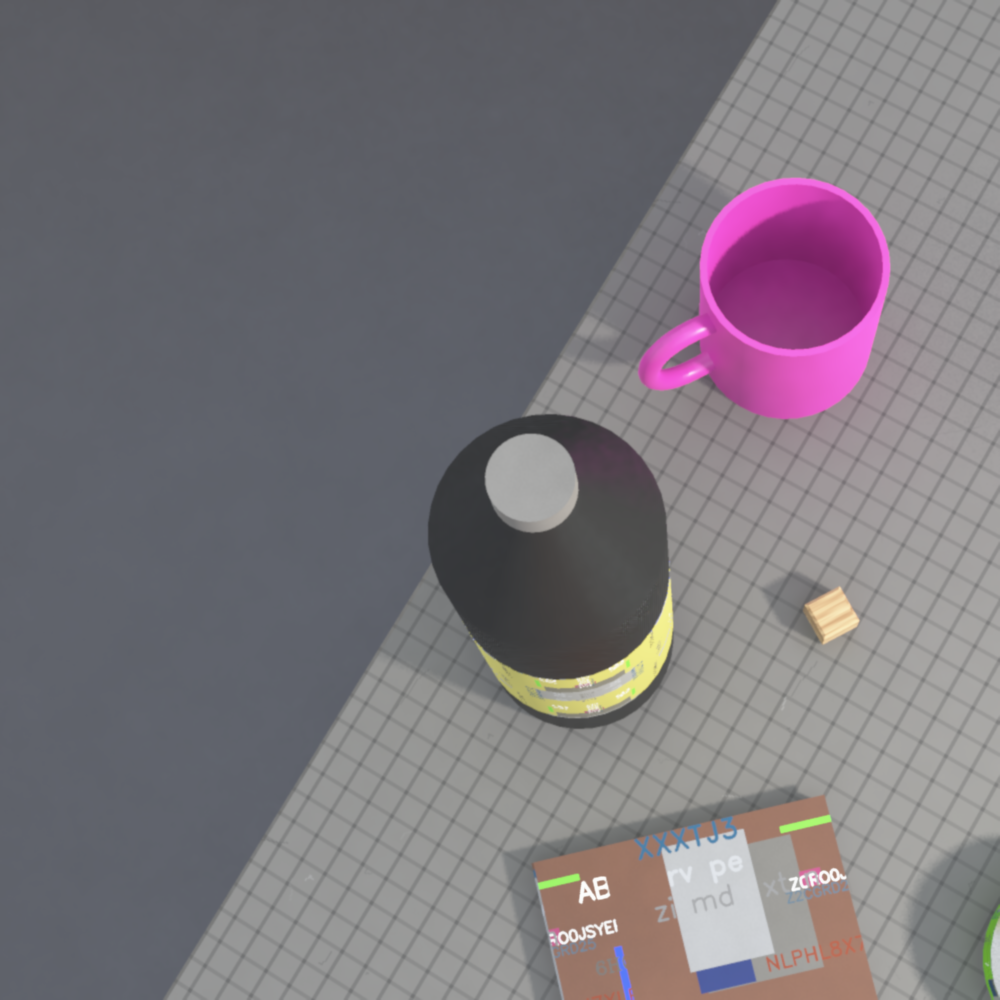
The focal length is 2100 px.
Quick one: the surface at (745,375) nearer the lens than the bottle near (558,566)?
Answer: no
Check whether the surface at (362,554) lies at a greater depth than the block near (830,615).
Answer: yes
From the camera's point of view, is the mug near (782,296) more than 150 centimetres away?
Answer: no
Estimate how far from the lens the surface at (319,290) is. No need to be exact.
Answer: around 195 centimetres
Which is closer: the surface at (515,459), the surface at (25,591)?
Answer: the surface at (515,459)
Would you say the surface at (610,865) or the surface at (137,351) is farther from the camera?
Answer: the surface at (137,351)
